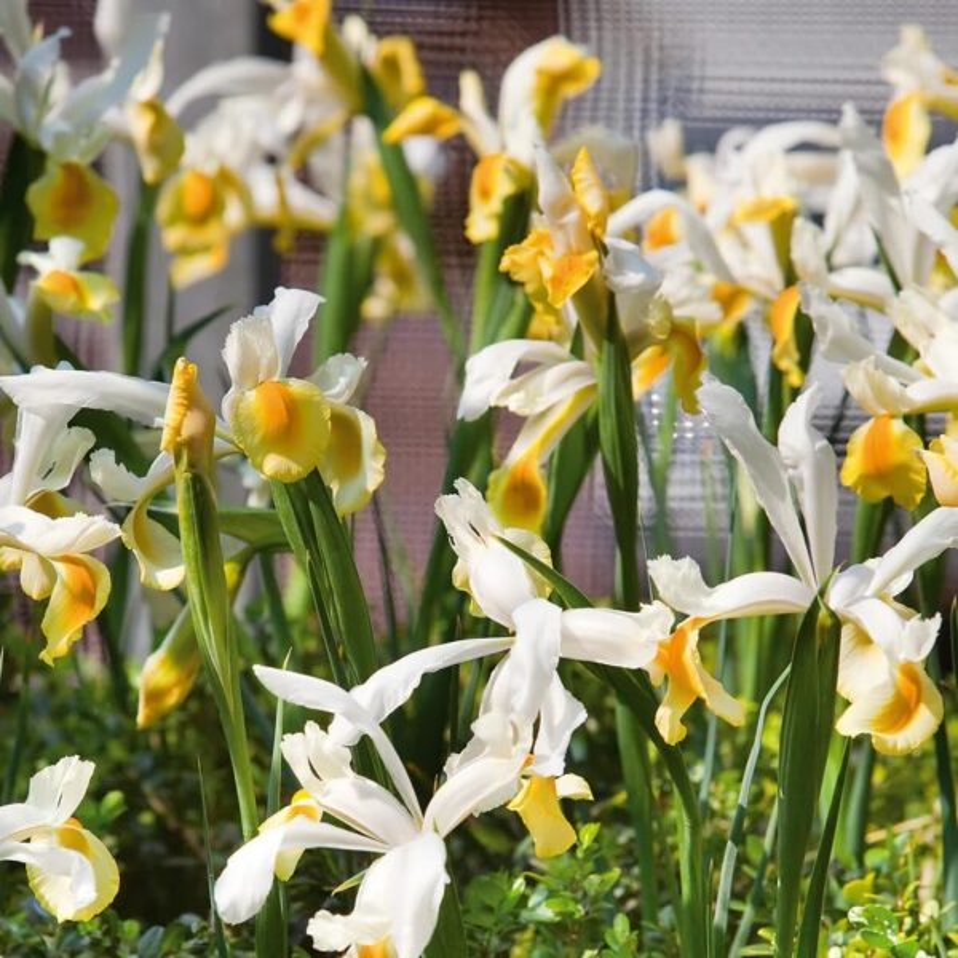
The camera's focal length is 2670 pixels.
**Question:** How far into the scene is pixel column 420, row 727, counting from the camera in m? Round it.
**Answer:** 1.01

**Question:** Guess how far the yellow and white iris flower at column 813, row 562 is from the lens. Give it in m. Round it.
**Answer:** 0.82

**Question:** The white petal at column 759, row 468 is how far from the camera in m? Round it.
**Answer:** 0.82

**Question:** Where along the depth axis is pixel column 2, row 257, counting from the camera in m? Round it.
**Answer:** 1.14

